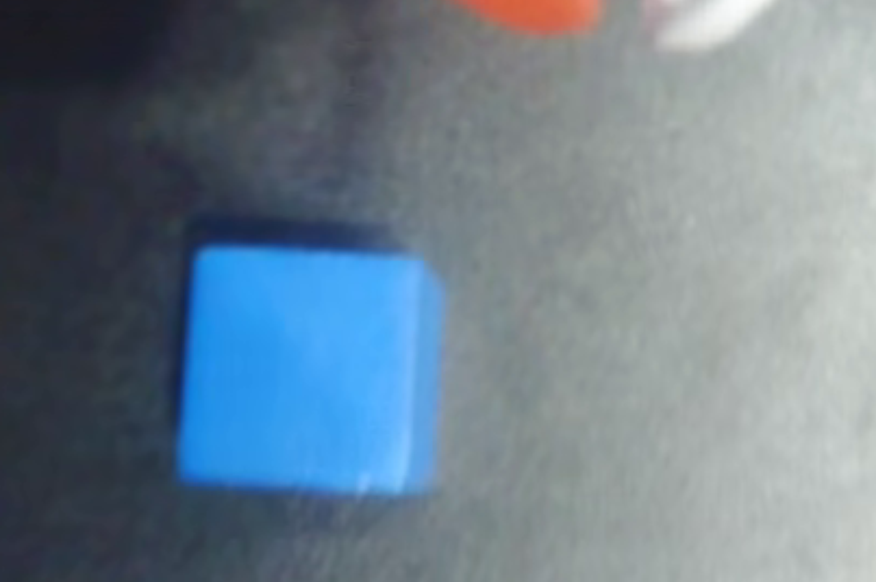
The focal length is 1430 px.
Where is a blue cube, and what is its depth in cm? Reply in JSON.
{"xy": [309, 368], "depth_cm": 19.5}
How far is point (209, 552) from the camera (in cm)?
21.9
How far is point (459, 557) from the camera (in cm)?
21.9
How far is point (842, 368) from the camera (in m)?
0.225
